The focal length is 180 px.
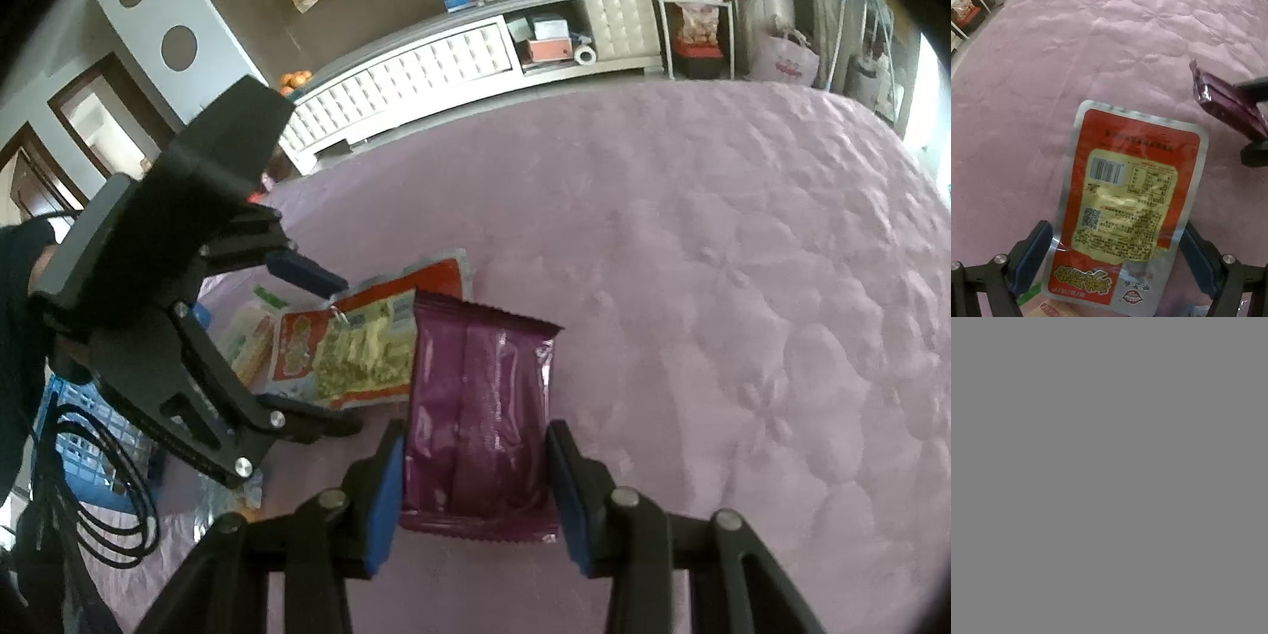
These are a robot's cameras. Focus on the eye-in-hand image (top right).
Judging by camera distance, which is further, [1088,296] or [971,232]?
[971,232]

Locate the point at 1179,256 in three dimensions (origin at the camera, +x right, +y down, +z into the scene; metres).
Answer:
(0.048, 0.066, 0.103)

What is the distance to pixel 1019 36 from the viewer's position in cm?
14.2

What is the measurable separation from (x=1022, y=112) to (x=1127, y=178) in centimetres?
9.5

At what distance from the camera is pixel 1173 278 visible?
0.100 metres

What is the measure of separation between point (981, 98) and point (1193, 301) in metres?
0.257

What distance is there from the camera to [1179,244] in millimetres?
96

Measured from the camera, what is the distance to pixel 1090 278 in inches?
3.79

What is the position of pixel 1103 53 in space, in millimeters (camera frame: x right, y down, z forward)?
(-5, -86, 129)

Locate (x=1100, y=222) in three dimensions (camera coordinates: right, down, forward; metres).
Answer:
(-0.006, 0.038, 0.103)

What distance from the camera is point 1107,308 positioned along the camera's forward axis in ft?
0.303

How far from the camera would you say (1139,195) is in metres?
0.103

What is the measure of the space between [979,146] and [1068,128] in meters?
0.085

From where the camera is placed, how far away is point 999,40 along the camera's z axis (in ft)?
0.476

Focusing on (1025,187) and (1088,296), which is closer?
(1088,296)

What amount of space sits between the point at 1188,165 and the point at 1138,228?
0.048m

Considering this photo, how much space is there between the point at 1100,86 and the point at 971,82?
149 millimetres

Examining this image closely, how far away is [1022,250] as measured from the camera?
2.82 inches

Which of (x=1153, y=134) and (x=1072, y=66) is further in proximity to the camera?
(x=1072, y=66)

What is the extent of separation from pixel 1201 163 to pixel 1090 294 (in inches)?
4.40

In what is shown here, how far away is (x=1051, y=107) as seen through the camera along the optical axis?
0.410 ft
